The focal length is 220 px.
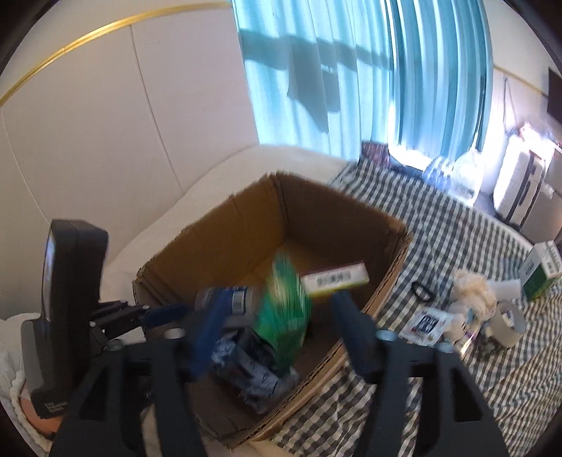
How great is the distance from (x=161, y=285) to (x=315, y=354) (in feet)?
0.756

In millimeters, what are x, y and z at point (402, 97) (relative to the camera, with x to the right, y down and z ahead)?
(1108, -1268, 1455)

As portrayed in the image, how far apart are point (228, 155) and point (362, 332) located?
2.293 feet

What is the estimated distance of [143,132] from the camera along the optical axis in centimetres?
43.8

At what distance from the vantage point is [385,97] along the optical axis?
4.700 ft

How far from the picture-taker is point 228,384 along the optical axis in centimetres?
24.0

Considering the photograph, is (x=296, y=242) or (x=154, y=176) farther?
(x=154, y=176)

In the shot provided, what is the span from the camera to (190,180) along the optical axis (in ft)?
2.012

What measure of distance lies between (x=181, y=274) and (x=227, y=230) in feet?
0.303

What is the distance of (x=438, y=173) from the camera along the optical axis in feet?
4.021

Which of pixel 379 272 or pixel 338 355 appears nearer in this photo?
pixel 338 355

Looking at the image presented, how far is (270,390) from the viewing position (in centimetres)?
21.4

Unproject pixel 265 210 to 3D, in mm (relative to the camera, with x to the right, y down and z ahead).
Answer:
(-26, -40, 346)

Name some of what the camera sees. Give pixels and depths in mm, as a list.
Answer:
- green snack bag (284, 316): 187 mm
- checked cloth (438, 225): 357 mm

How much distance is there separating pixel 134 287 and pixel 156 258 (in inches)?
1.87

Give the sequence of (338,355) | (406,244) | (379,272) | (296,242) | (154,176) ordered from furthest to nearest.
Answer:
(154,176) > (296,242) > (379,272) > (406,244) > (338,355)

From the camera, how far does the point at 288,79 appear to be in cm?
73.3

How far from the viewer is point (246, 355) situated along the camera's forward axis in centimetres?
24.0
